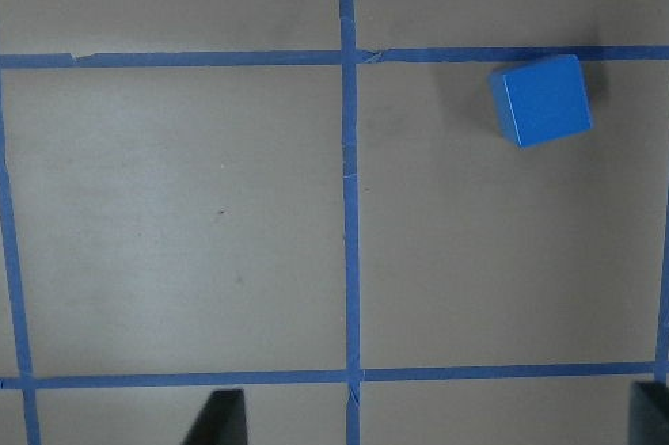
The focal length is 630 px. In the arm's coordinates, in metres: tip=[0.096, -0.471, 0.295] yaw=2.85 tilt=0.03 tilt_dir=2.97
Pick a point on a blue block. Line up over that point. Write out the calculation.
Blue block: pixel (542, 105)
Going straight down, the gripper lands at: (392, 207)
Offset right in the image ~ 0.095 m
Offset up in the image ~ 0.072 m
Image right, in the arm's axes = (cos(yaw), sin(yaw)) = (cos(2.85), sin(2.85)) = (-0.958, 0.287)
Image up, in the arm's axes = (-sin(yaw), cos(yaw)) = (-0.287, -0.958)
Move = offset right * image right + offset up * image up = 0.095 * (-0.958, 0.287) + 0.072 * (-0.287, -0.958) = (-0.112, -0.042) m
New position = tip + move = (0.096, -0.471) + (-0.112, -0.042) = (-0.016, -0.513) m
Length of the move = sqrt((-0.112)**2 + (-0.042)**2) = 0.120 m
Lined up before the move (within 0.02 m)? 0.120 >= 0.02, so no
